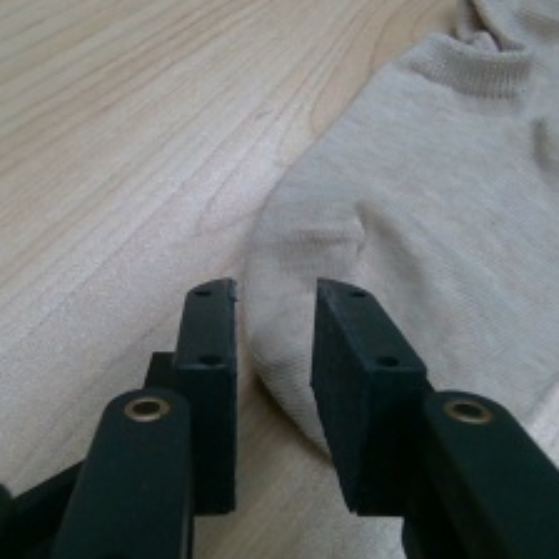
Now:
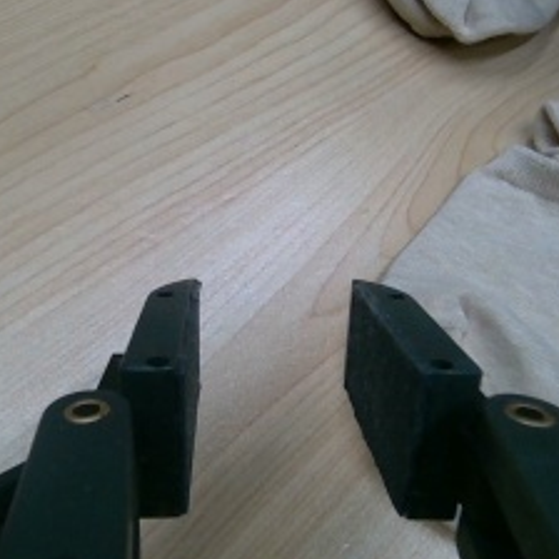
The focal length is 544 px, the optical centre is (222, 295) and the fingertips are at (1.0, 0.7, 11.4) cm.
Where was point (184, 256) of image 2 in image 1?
[52, 173]
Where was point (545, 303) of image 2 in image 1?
[455, 208]
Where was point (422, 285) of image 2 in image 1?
[316, 193]
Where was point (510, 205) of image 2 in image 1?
[423, 101]
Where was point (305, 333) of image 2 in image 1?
[188, 253]
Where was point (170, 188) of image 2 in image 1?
[37, 96]
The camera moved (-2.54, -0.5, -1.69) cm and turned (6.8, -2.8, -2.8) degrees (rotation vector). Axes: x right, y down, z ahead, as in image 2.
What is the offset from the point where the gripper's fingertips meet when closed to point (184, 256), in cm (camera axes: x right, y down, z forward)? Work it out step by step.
Match in image 1: (52, 173)
Lens distortion: small
Without the rotation = (52, 173) rotated by (-6.8, 2.8, 2.8) degrees = (88, 233)
Disparity in x = 88 − 184 = -96 px
Pixels from centre = 88 − 222 = -134 px
Depth = (focal length × move right − pixels from centre × move ahead) ÷ disparity = (544 × (-2.54) − (-134) × (-1.69)) ÷ (-96) = (-1381.76 − 226.46) ÷ (-96) = -1608.22 ÷ (-96) = 16.8 cm
Right of the camera = (x − centre x) × depth ÷ focal length = (184 − 222) × 16.8 ÷ 544 = -1.2 cm
Down from the camera = (y − centre y) × depth ÷ focal length = (256 − 295) × 16.8 ÷ 544 = -1.2 cm
From the fingertips = (right, down, depth) − fingertips = (-1.2, -1.2, 16.8) − (1.0, 0.7, 11.4) = (-2.2, -1.9, 5.4) cm
Between the fingers? no
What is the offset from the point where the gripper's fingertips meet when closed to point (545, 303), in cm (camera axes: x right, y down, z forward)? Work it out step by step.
Match in image 1: (455, 208)
Lens distortion: small
Without the rotation = (455, 208) rotated by (-6.8, 2.8, 2.8) degrees = (487, 284)
Disparity in x = 487 − 545 = -58 px
Pixels from centre = 487 − 222 = 265 px
Depth = (focal length × move right − pixels from centre × move ahead) ÷ disparity = (544 × (-2.54) − 265 × (-1.69)) ÷ (-58) = (-1381.76 − (-447.85)) ÷ (-58) = -933.91 ÷ (-58) = 16.1 cm
Right of the camera = (x − centre x) × depth ÷ focal length = (545 − 222) × 16.1 ÷ 544 = 9.6 cm
Down from the camera = (y − centre y) × depth ÷ focal length = (303 − 295) × 16.1 ÷ 544 = 0.2 cm
From the fingertips = (right, down, depth) − fingertips = (9.6, 0.2, 16.1) − (1.0, 0.7, 11.4) = (8.6, -0.5, 4.7) cm
Between the fingers? no
